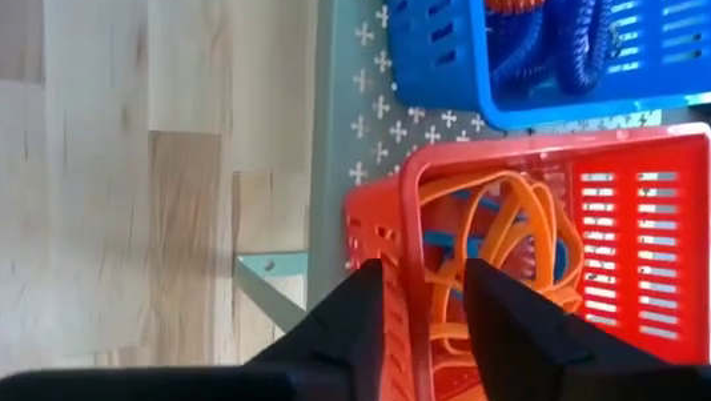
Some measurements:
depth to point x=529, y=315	7.1 cm.
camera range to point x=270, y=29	27.1 cm.
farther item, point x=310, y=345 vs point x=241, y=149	Point x=241, y=149.
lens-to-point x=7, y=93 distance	21.4 cm.
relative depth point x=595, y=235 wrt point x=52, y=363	-4.5 cm.
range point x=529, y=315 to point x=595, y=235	13.7 cm.
